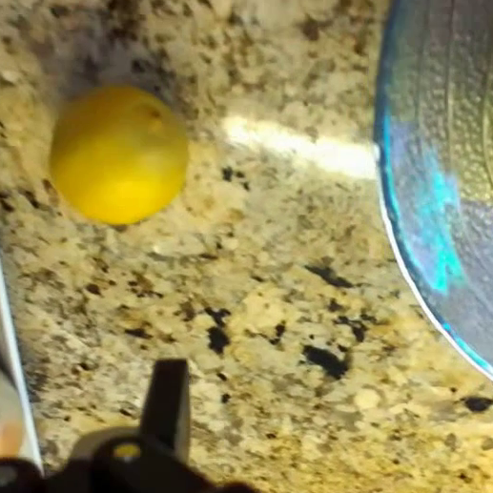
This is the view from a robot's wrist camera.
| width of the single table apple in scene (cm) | 5.7 |
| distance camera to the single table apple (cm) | 28.2 |
